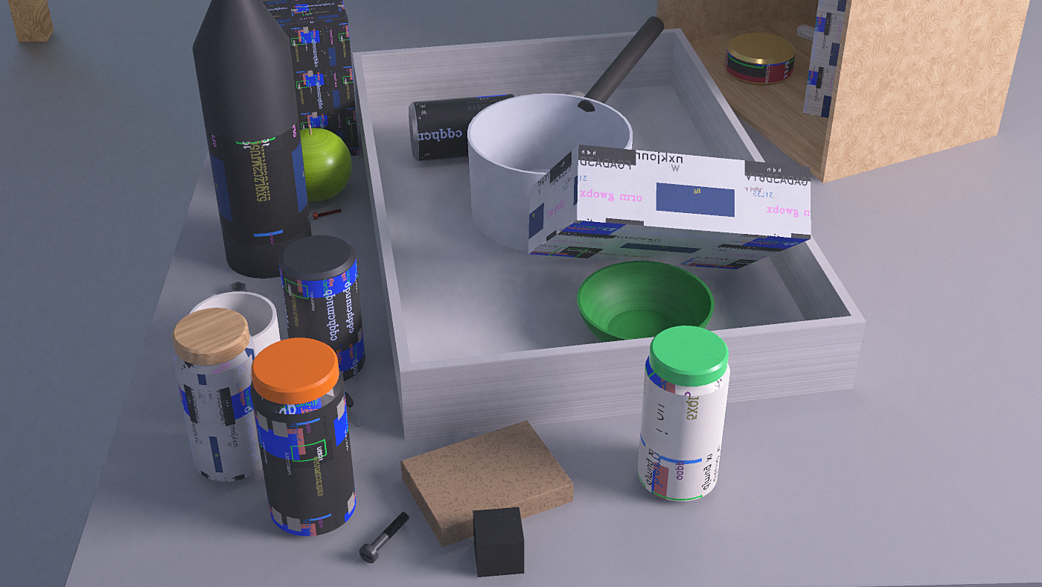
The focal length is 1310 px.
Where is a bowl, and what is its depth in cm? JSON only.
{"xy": [642, 300], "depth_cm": 125.0}
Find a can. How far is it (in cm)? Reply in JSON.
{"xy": [324, 297], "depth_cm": 110.7}
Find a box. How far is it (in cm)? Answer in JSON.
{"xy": [485, 480], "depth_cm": 104.1}
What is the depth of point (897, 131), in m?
1.46
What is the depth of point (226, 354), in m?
0.99
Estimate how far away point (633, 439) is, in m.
1.11
